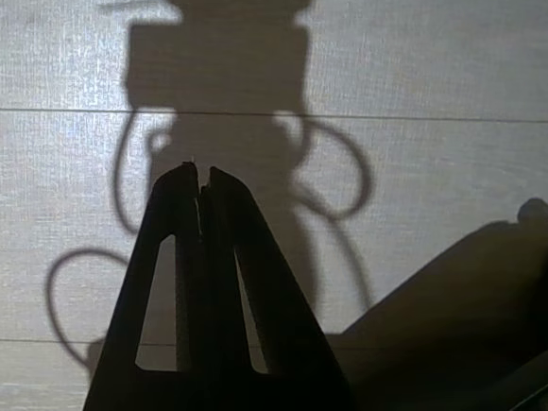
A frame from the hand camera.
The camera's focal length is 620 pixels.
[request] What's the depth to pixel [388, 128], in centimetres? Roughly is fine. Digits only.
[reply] 50
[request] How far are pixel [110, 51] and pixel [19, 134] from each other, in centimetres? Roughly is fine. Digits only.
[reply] 9
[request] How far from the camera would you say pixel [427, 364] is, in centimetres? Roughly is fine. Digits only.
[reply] 55
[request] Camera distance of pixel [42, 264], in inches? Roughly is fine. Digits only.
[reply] 19
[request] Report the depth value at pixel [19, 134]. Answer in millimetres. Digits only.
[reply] 444
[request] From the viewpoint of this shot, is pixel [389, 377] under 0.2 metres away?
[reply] No.
